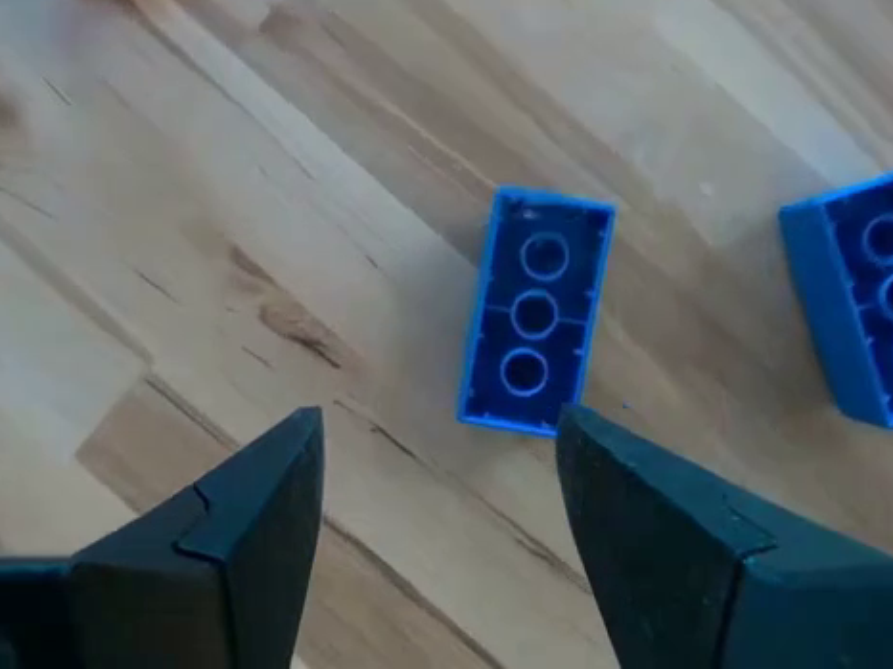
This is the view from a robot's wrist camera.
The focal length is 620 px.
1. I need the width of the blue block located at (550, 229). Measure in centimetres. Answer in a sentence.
For the blue block located at (550, 229), the width is 3.2 centimetres.
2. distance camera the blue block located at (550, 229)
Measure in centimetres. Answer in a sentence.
In this image, the depth of the blue block located at (550, 229) is roughly 17.0 centimetres.
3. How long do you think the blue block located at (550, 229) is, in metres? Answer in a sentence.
End to end, the blue block located at (550, 229) spans about 0.065 metres.
